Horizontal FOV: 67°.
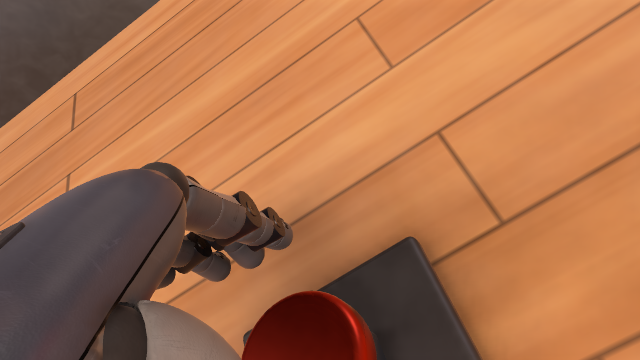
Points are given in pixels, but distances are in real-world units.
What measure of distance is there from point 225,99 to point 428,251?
0.236 metres

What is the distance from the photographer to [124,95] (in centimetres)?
51.1

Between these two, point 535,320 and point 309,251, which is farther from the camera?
point 309,251

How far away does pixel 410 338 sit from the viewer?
0.219 m

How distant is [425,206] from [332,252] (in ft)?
0.192

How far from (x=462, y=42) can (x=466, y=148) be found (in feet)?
0.266

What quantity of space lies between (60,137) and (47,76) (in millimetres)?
917

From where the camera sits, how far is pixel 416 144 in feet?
0.940

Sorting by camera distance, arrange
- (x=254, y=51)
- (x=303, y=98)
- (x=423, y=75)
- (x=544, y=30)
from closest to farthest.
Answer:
(x=544, y=30)
(x=423, y=75)
(x=303, y=98)
(x=254, y=51)

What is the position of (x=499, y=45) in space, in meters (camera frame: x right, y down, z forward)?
(0.107, -0.080, 0.292)

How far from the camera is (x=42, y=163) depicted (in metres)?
0.528

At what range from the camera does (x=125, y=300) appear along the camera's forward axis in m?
0.095

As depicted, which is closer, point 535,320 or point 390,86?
point 535,320

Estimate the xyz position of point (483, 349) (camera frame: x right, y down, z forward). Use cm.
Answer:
(7.1, 7.4, 21.3)

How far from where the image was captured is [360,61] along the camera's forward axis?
1.144ft

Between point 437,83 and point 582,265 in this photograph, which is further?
point 437,83

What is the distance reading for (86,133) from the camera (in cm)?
51.1

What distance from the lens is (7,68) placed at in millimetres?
1262

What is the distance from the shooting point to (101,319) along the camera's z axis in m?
0.087

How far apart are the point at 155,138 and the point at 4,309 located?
0.378 metres

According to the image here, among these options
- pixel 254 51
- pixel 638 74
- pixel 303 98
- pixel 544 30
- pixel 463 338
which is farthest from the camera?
pixel 254 51

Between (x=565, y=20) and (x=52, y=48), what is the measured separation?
51.57 inches

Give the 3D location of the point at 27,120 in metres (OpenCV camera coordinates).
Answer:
(-0.367, -0.075, 0.612)
